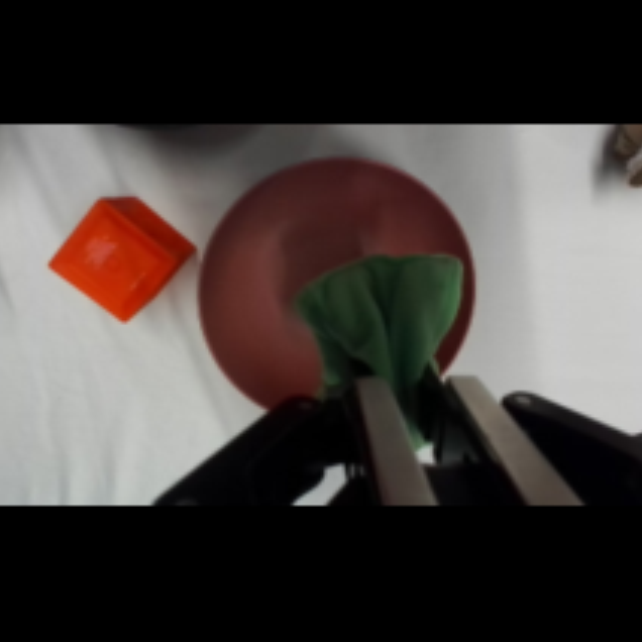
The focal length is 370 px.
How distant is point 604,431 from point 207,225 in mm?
253

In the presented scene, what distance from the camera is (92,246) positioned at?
0.219m

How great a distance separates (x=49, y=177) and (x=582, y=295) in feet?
1.365

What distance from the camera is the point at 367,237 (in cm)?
27.1

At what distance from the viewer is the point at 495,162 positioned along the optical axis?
10.56 inches

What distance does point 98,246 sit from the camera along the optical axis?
0.718ft

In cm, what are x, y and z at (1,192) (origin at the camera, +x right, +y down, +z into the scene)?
(-22.2, -9.0, 25.1)

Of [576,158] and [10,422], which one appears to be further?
[10,422]

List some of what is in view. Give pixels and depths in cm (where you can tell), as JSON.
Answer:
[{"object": "table", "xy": [68, 416], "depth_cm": 30.5}, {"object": "pink bowl", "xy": [264, 264], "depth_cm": 26.8}, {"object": "green triangle", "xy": [386, 325]}]

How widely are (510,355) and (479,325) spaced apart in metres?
0.042

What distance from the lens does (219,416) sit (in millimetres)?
316

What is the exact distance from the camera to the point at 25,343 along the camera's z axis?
0.932ft

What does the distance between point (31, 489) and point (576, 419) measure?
415 millimetres

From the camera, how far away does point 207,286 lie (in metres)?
0.228

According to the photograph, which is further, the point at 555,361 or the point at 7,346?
the point at 555,361

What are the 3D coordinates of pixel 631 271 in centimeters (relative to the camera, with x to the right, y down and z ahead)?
(25.4, -4.1, 30.4)

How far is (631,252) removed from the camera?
299mm
